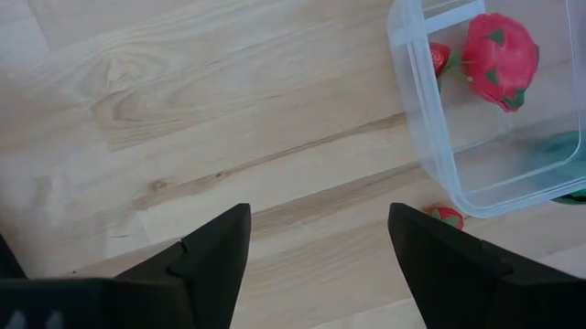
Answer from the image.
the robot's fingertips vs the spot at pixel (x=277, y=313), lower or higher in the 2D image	Higher.
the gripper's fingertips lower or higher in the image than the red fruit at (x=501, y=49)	Lower.
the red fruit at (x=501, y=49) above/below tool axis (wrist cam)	63 mm up.
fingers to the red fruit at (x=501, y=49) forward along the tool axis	133 mm.
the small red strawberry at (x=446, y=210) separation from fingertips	205 mm.
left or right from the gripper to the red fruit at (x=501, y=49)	Right.
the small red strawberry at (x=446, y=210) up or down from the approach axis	Down.
